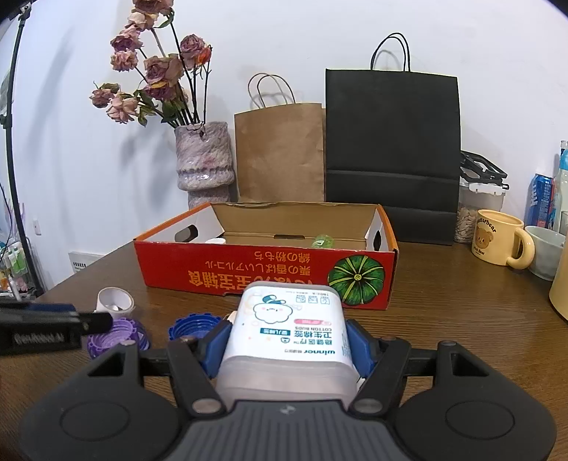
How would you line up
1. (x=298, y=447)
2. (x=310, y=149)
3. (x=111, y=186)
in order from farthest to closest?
1. (x=111, y=186)
2. (x=310, y=149)
3. (x=298, y=447)

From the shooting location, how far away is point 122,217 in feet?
2.735

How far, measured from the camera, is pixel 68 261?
1037 mm

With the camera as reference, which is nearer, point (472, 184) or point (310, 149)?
point (472, 184)

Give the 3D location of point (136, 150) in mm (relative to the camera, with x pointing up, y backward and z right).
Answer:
(260, -738, -456)

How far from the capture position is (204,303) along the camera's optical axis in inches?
12.14

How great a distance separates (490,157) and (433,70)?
23.1cm

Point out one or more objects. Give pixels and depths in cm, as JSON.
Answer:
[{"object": "black paper bag", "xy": [392, 149], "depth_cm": 44.9}, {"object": "red cardboard box", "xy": [265, 271], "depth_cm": 29.1}, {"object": "brown paper bag", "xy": [281, 152], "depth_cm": 55.5}, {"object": "yellow mug", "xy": [498, 241], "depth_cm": 35.0}]

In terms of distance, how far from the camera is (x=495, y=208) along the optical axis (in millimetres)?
414

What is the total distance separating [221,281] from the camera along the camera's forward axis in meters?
0.311

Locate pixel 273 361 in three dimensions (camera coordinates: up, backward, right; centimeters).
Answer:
(-5.2, -10.0, -0.4)

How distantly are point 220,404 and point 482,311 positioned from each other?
32.2cm

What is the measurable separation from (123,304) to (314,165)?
424mm

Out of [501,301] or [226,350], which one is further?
[501,301]

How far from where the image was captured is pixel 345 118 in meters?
0.460

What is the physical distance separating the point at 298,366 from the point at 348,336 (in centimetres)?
3.2

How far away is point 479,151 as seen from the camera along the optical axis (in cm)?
48.2

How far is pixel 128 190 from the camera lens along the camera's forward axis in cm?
79.1
